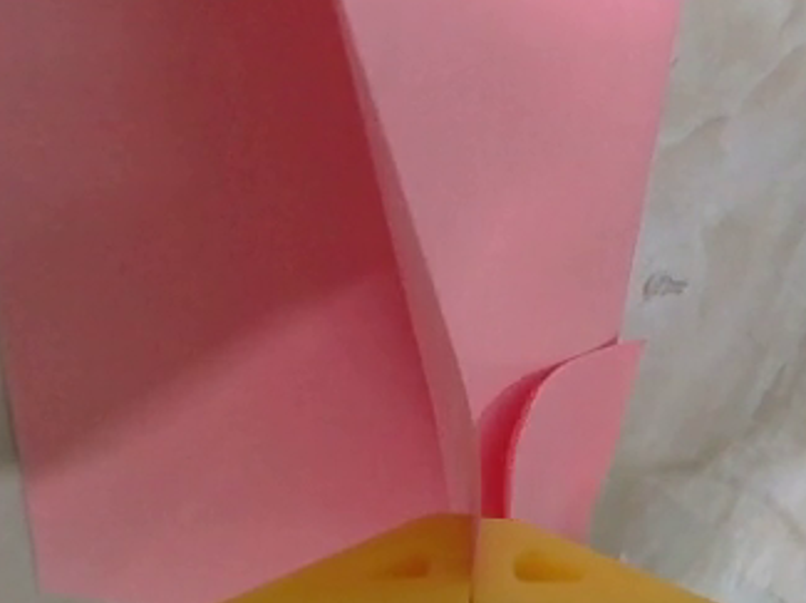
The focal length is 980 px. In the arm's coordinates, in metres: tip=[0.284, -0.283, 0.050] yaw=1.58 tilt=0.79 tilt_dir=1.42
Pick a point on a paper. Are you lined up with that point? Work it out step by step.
Paper: pixel (313, 202)
Where the gripper would land, going straight down: (280, 401)
Offset right in the image ≈ 0.007 m
Offset up in the image ≈ 0.023 m
Image right, in the arm's axes = (cos(yaw), sin(yaw)) = (cos(1.58), sin(1.58)) = (-0.009, 1.000)
Image up, in the arm's axes = (-sin(yaw), cos(yaw)) = (-1.000, -0.009)
Move = offset right · image right + offset up · image up = 0.007 · (-0.009, 1.000) + 0.023 · (-1.000, -0.009) = (-0.023, 0.007) m
New position = tip + move = (0.284, -0.283) + (-0.023, 0.007) = (0.261, -0.276) m
Length of the move = √((-0.023)² + 0.007²) = 0.024 m
Lined up (within 0.02 m)? 0.024 ≥ 0.02, so no
